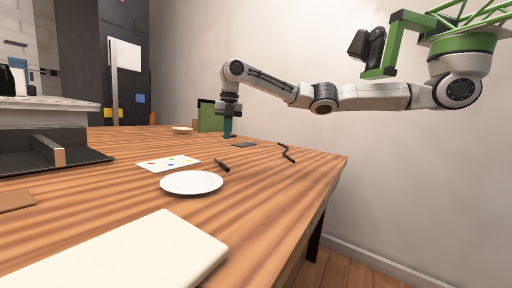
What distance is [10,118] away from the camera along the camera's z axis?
1315 mm

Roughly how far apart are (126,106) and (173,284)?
1.96 metres

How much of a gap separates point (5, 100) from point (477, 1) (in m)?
2.83

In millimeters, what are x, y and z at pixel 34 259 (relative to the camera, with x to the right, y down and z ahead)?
(-317, 165, 264)

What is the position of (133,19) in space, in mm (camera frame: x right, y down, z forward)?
(-1107, -1125, 1666)

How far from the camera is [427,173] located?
1.14 m

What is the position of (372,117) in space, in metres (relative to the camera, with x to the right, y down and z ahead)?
(0.793, -0.180, 1.255)

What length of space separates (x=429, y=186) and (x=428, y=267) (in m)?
0.53

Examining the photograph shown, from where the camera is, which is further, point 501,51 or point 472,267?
point 472,267

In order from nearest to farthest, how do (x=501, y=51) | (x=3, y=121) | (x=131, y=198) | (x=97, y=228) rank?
(x=97, y=228) → (x=131, y=198) → (x=501, y=51) → (x=3, y=121)

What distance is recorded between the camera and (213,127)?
166.7cm

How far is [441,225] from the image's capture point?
1.13 m

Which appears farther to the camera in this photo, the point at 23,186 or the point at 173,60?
the point at 173,60

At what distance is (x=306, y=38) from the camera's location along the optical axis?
1423 mm

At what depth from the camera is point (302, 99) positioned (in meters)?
0.64

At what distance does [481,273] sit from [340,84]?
1.39m

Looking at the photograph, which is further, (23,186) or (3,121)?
(3,121)

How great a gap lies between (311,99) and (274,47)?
114.5 cm

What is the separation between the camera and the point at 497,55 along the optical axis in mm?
946

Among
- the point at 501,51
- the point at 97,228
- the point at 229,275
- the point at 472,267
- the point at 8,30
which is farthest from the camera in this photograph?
the point at 8,30

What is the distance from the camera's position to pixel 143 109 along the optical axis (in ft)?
6.17

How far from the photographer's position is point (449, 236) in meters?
1.12

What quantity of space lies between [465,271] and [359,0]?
5.917 ft
